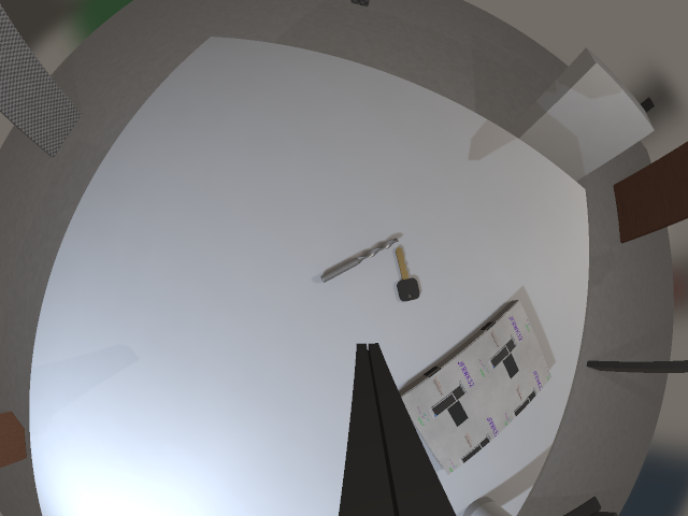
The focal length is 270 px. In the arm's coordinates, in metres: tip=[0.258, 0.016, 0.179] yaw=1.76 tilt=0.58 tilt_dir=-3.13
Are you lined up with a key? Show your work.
Key: at (405, 283)
Going straight down, the gripper lands at: (340, 336)
Error right in the picture ≈ 0.066 m
Error up in the picture ≈ 0.052 m
Picture right, in the arm's axes = (cos(yaw), sin(yaw)) = (cos(1.76), sin(1.76)) = (-0.188, 0.982)
Picture up, in the arm's axes = (-sin(yaw), cos(yaw)) = (-0.982, -0.188)
Move = error right × picture right + error up × picture up = 0.066 × (-0.188, 0.982) + 0.052 × (-0.982, -0.188) = (-0.063, 0.055) m
New position = tip + move = (0.258, 0.016) + (-0.063, 0.055) = (0.195, 0.071) m
Length of the move = √((-0.063)² + 0.055²) = 0.084 m
Lined up (within 0.02 m)? 0.084 ≥ 0.02, so no
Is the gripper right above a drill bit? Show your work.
Drill bit: at (356, 261)
Going straight down, the gripper lands at: (340, 336)
Error right in the picture ≈ 0.016 m
Error up in the picture ≈ 0.071 m
Picture right, in the arm's axes = (cos(yaw), sin(yaw)) = (cos(1.76), sin(1.76)) = (-0.188, 0.982)
Picture up, in the arm's axes = (-sin(yaw), cos(yaw)) = (-0.982, -0.188)
Move = error right × picture right + error up × picture up = 0.016 × (-0.188, 0.982) + 0.071 × (-0.982, -0.188) = (-0.073, 0.002) m
New position = tip + move = (0.258, 0.016) + (-0.073, 0.002) = (0.185, 0.018) m
Length of the move = √((-0.073)² + 0.002²) = 0.073 m
Lined up (within 0.02 m)? 0.073 ≥ 0.02, so no
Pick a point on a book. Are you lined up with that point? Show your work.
Book: at (477, 388)
Going straight down, the gripper lands at: (340, 336)
Error right in the picture ≈ 0.142 m
Error up in the picture ≈ -0.065 m
Picture right, in the arm's axes = (cos(yaw), sin(yaw)) = (cos(1.76), sin(1.76)) = (-0.188, 0.982)
Picture up, in the arm's axes = (-sin(yaw), cos(yaw)) = (-0.982, -0.188)
Move = error right × picture right + error up × picture up = 0.142 × (-0.188, 0.982) + (-0.065) × (-0.982, -0.188) = (0.037, 0.152) m
New position = tip + move = (0.258, 0.016) + (0.037, 0.152) = (0.295, 0.168) m
Length of the move = √(0.037² + 0.152²) = 0.156 m
Lined up (within 0.02 m)? 0.156 ≥ 0.02, so no
